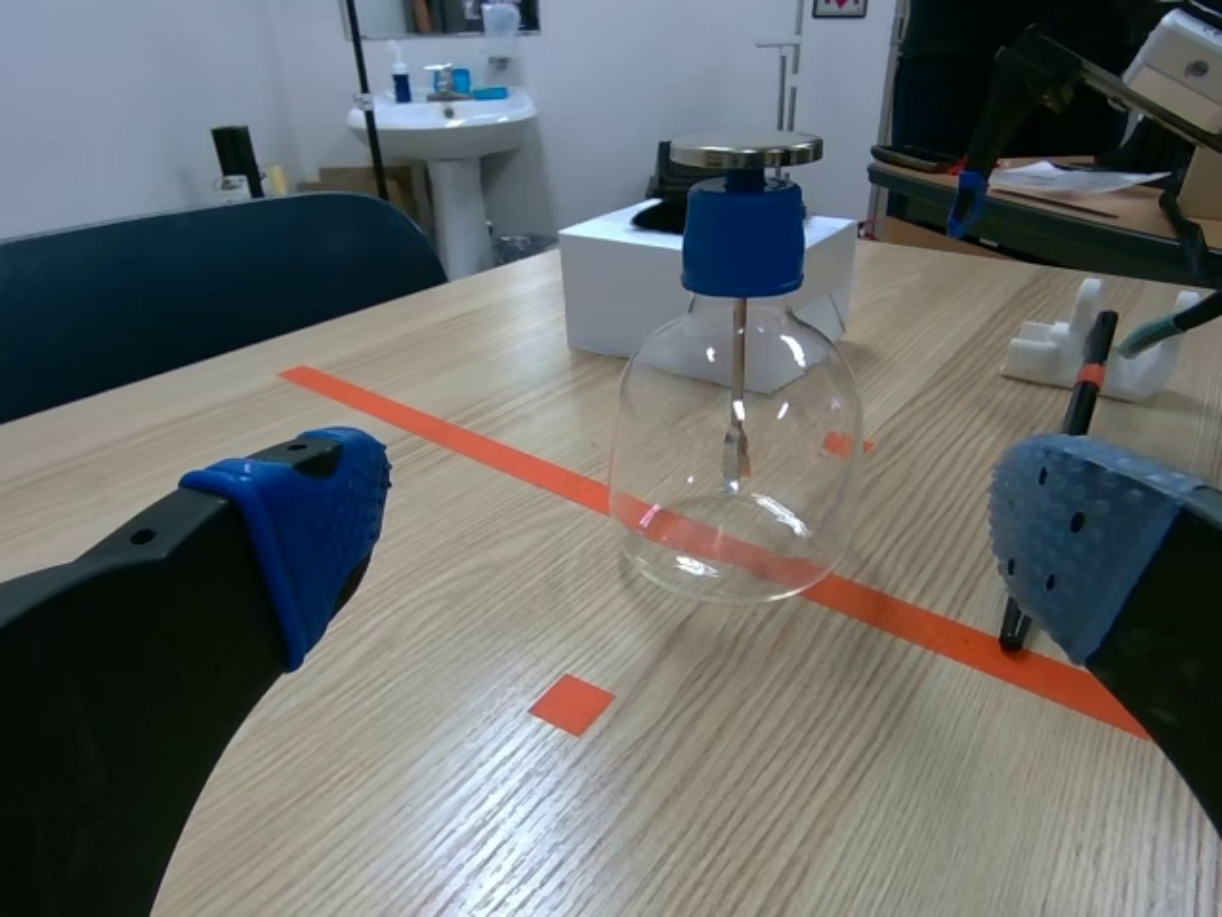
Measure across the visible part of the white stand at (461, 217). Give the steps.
Physical size ≈ 16.2 cm
Edges: (436, 221), (485, 214)
Apparent size = √((485 − 436)² + (221 − 214)²) = 49 px
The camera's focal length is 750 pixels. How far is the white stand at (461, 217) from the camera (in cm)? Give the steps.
Depth = focal length × physical size / apparent size = 750 × 16.2 / 49 = 248.0 cm
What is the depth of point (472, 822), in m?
0.200
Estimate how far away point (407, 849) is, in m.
0.194
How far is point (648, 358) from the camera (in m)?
0.266
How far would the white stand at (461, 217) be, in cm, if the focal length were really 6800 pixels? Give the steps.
Depth = focal length × physical size / apparent size = 6800 × 16.2 / 49 = 2248.2 cm
